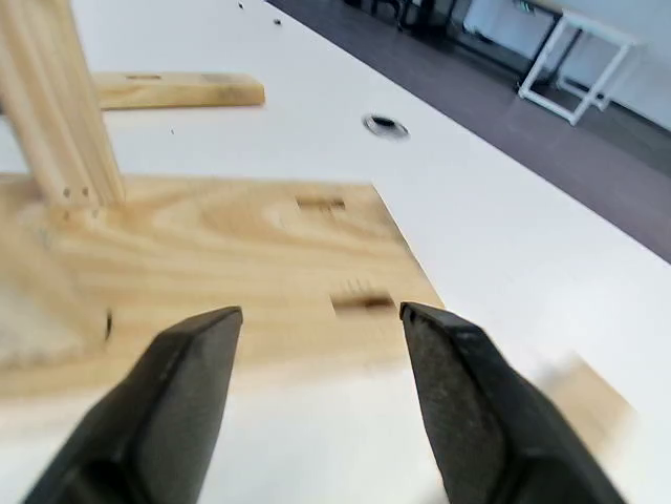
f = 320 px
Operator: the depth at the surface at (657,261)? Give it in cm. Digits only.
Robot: 31.7
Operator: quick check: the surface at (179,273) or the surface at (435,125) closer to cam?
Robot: surface at (179,273)
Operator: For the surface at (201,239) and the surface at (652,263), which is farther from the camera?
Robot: surface at (652,263)
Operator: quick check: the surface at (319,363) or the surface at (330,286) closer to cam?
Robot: surface at (319,363)
